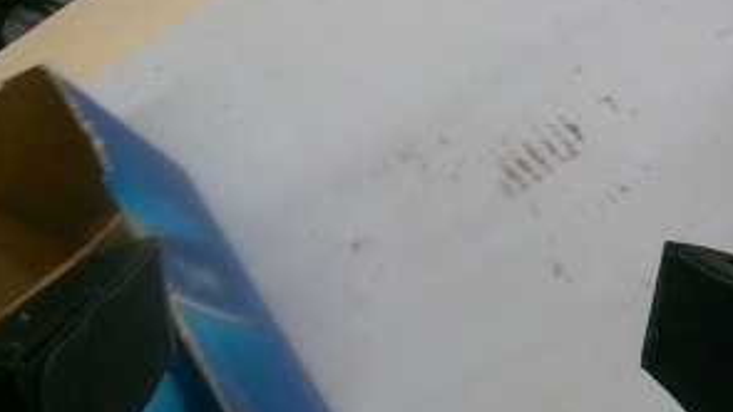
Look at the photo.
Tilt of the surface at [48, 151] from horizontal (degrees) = 89
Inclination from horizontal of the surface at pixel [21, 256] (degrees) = 89
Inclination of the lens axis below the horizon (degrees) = 76
